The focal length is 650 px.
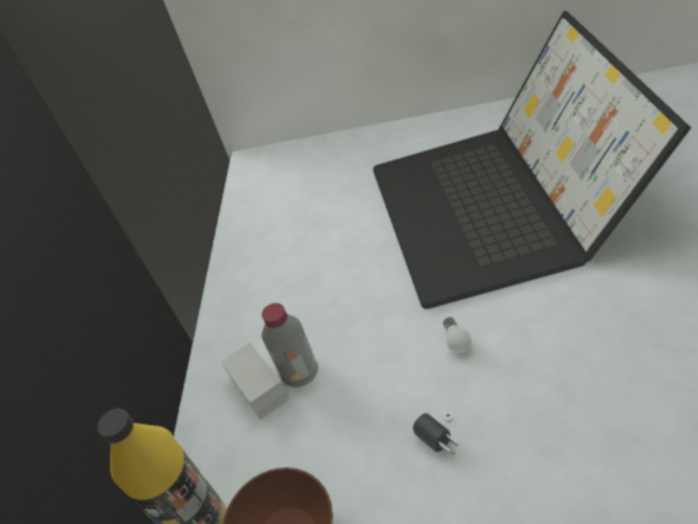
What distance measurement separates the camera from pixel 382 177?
1119 millimetres

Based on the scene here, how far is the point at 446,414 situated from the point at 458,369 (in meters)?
0.07

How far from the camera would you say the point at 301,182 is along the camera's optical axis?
1.18 metres

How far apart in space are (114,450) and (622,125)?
2.388 feet

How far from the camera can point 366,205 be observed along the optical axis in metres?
1.09

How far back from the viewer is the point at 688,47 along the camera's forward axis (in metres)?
1.16

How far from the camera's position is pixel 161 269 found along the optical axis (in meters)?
2.05

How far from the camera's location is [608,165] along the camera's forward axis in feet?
2.89

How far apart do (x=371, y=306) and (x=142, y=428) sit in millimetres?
397

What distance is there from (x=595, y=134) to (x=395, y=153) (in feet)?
1.21

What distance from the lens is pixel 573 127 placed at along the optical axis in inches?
37.72

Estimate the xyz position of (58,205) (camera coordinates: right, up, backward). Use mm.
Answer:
(-555, 108, -1232)

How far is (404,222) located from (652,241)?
0.35 metres

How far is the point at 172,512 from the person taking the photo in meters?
0.67

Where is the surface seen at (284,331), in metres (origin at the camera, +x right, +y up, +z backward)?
(-0.080, -0.086, -0.799)

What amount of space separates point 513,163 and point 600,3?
0.31 meters

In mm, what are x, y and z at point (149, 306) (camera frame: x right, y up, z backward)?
(-477, -106, -1543)

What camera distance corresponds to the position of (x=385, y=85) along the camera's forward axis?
1.20 m
